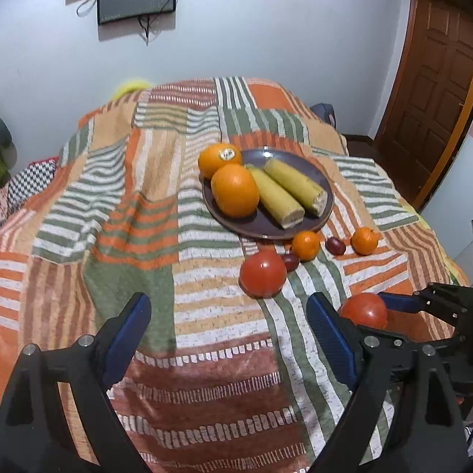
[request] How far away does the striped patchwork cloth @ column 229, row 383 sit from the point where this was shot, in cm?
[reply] 15.9 centimeters
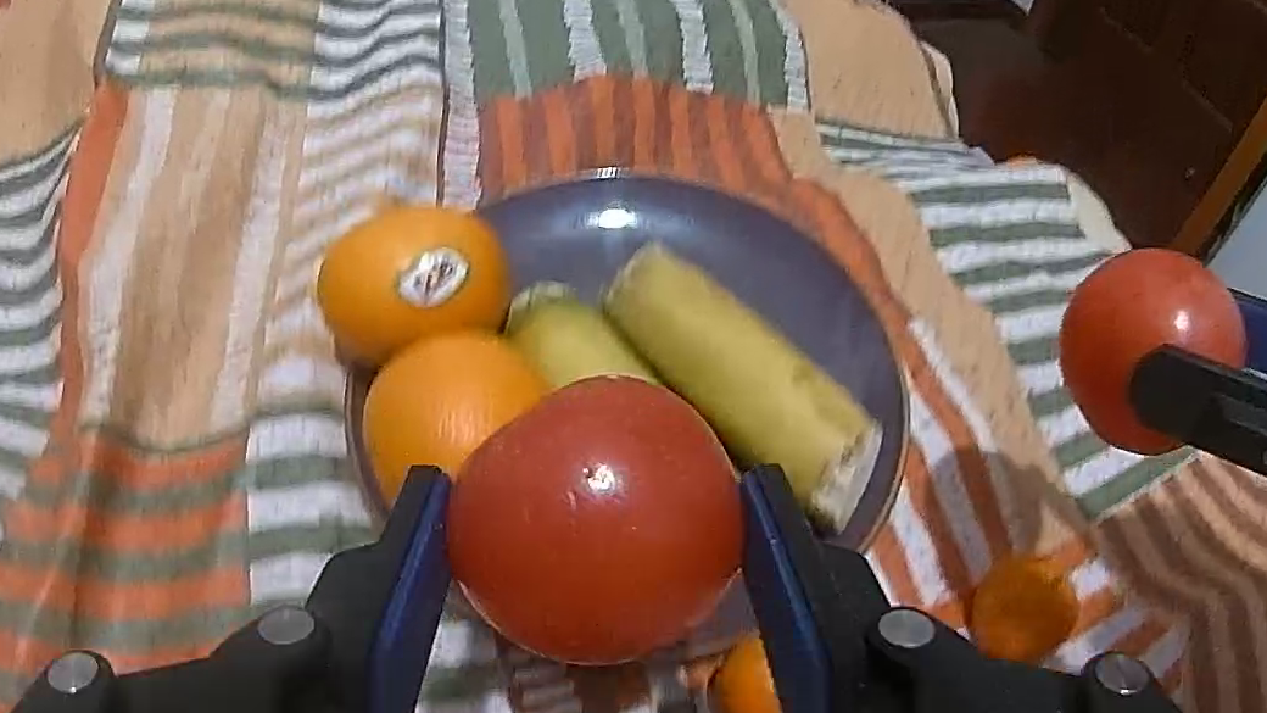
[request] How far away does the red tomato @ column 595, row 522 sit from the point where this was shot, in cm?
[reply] 9.8 centimeters
